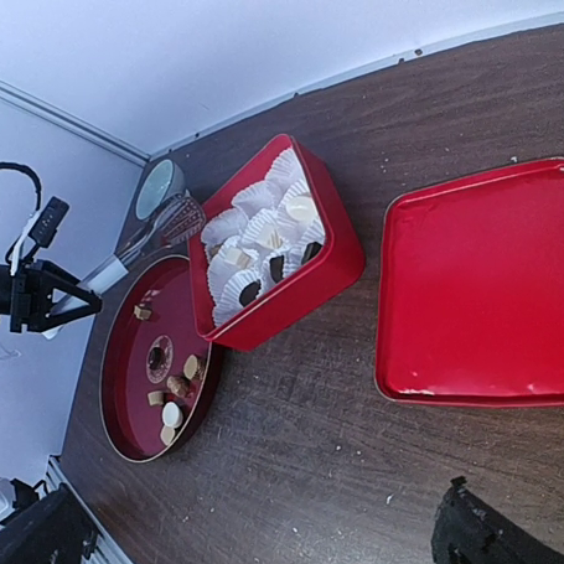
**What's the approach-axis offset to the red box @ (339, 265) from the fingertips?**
11.1 in

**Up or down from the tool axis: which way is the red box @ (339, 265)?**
down

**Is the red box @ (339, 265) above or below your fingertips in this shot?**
above

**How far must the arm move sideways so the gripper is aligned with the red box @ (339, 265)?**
right by 3.0 in

